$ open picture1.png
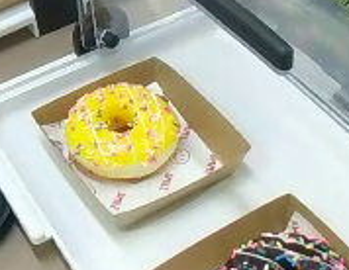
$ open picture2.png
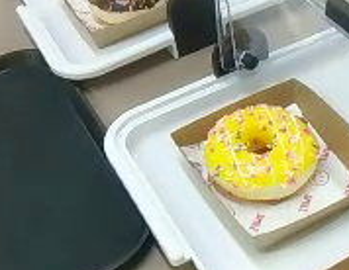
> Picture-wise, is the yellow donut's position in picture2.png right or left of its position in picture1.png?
Right
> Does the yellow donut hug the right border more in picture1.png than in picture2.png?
No
